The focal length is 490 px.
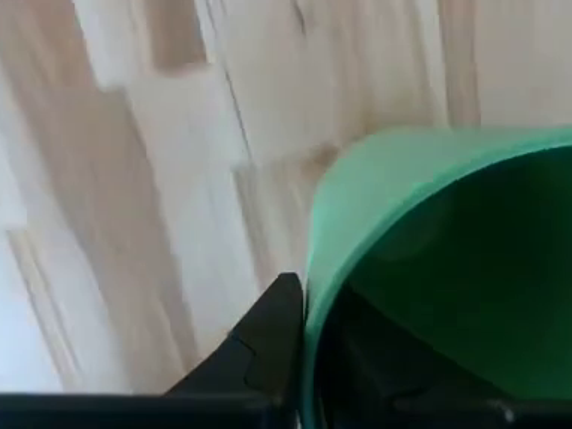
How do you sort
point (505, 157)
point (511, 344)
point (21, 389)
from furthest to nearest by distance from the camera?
point (21, 389) > point (511, 344) > point (505, 157)

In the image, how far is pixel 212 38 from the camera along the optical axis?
0.183 m

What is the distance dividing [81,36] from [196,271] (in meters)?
0.103

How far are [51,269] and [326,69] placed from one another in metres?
0.142

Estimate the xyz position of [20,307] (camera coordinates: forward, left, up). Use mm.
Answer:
(207, 117, -41)

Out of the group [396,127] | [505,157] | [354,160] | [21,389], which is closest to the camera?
[505,157]

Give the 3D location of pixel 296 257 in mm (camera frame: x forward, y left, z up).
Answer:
(205, -4, -18)

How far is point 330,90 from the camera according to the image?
18.9cm

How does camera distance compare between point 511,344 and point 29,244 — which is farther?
point 29,244

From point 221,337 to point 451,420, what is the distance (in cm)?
17.7

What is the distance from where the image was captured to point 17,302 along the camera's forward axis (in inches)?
8.13

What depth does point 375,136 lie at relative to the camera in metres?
0.185

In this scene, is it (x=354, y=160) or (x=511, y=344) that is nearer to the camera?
(x=511, y=344)

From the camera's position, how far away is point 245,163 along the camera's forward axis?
0.639ft

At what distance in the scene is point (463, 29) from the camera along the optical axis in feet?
0.607

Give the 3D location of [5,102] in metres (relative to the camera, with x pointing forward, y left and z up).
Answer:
(0.186, 0.111, 0.044)

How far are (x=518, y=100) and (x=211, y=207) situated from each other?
129 mm

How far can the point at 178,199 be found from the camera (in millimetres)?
198

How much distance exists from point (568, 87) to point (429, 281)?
9.9 cm

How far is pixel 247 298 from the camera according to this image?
20.9cm

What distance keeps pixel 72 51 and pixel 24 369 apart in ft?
0.466

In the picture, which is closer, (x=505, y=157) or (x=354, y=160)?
(x=505, y=157)

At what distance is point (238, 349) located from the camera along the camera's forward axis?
2.72 inches
